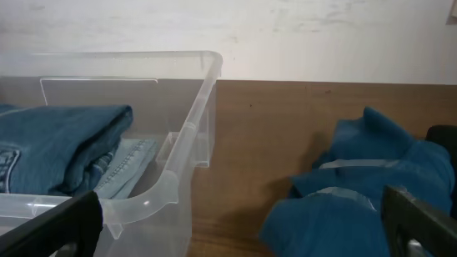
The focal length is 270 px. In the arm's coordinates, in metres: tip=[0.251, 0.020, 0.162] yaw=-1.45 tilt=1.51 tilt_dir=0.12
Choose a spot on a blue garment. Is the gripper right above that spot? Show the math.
Blue garment: at (323, 223)
Going straight down, the gripper lands: below the picture
Offset right in the picture ~ 0.066 m
Offset up in the picture ~ 0.068 m
Picture right, in the arm's axes = (cos(yaw), sin(yaw)) = (cos(-1.45), sin(-1.45)) = (0.121, -0.993)
Picture up, in the arm's axes = (-sin(yaw), cos(yaw)) = (0.993, 0.121)
Move = offset right * picture right + offset up * picture up = 0.066 * (0.121, -0.993) + 0.068 * (0.993, 0.121) = (0.076, -0.057) m
New position = tip + move = (0.251, 0.020) + (0.076, -0.057) = (0.327, -0.037) m
Distance to move = sqrt(0.076**2 + (-0.057)**2) = 0.095 m
Lined up (within 0.02 m)? 0.095 >= 0.02, so no
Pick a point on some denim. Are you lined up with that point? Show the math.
Denim: at (136, 151)
Going straight down, the gripper lands: below the picture
Offset right in the picture ~ -0.110 m
Offset up in the picture ~ 0.176 m
Picture right, in the arm's axes = (cos(yaw), sin(yaw)) = (cos(-1.45), sin(-1.45)) = (0.121, -0.993)
Picture up, in the arm's axes = (-sin(yaw), cos(yaw)) = (0.993, 0.121)
Move = offset right * picture right + offset up * picture up = -0.110 * (0.121, -0.993) + 0.176 * (0.993, 0.121) = (0.161, 0.131) m
New position = tip + move = (0.251, 0.020) + (0.161, 0.131) = (0.412, 0.151) m
Distance to move = sqrt(0.161**2 + 0.131**2) = 0.208 m
Lined up (within 0.02 m)? 0.208 >= 0.02, so no
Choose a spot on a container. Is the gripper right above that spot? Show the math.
Container: at (160, 82)
Going straight down, the gripper lands: below the picture
Offset right in the picture ~ -0.105 m
Offset up in the picture ~ 0.297 m
Picture right, in the arm's axes = (cos(yaw), sin(yaw)) = (cos(-1.45), sin(-1.45)) = (0.121, -0.993)
Picture up, in the arm's axes = (-sin(yaw), cos(yaw)) = (0.993, 0.121)
Move = offset right * picture right + offset up * picture up = -0.105 * (0.121, -0.993) + 0.297 * (0.993, 0.121) = (0.282, 0.140) m
New position = tip + move = (0.251, 0.020) + (0.282, 0.140) = (0.533, 0.160) m
Distance to move = sqrt(0.282**2 + 0.140**2) = 0.315 m
Lined up (within 0.02 m)? 0.315 >= 0.02, so no
